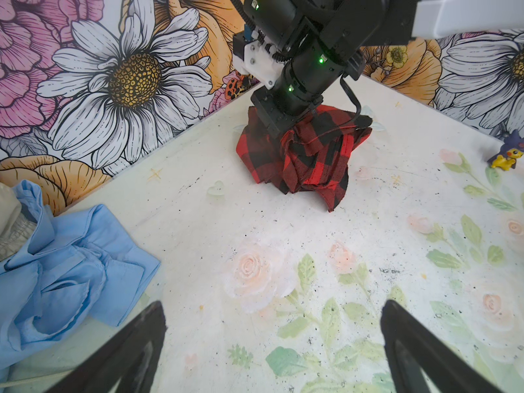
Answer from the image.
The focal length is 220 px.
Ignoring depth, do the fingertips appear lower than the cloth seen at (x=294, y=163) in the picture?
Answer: yes
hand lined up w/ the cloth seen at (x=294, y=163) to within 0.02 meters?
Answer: no
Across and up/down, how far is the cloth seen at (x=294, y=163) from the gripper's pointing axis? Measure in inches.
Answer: right by 1.5 inches / down by 1.7 inches
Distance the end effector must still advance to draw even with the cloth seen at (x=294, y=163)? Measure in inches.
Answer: 11.5 inches
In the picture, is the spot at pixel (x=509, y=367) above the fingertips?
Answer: no
